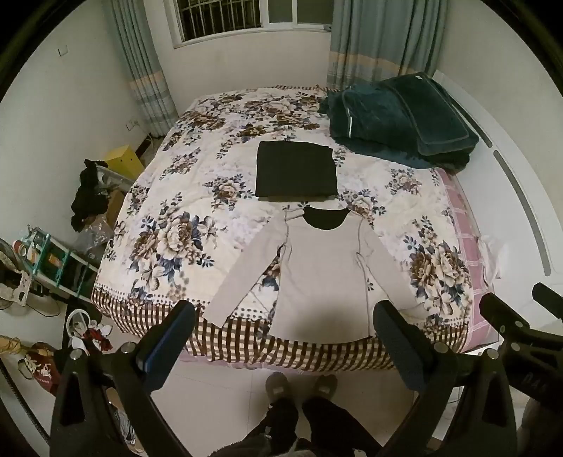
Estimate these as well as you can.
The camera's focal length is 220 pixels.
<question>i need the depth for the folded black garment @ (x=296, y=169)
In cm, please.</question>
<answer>About 80.2 cm.</answer>
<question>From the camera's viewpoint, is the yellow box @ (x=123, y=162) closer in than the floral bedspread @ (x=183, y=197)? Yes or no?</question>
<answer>No</answer>
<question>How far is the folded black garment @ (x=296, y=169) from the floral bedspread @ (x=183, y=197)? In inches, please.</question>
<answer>I get 19.9 in.</answer>
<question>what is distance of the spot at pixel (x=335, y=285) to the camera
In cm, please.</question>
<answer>Its depth is about 68.2 cm.</answer>
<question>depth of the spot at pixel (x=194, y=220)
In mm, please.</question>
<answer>It's roughly 820 mm from the lens.</answer>
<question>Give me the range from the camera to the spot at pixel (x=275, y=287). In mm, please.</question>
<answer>Maybe 689 mm.</answer>
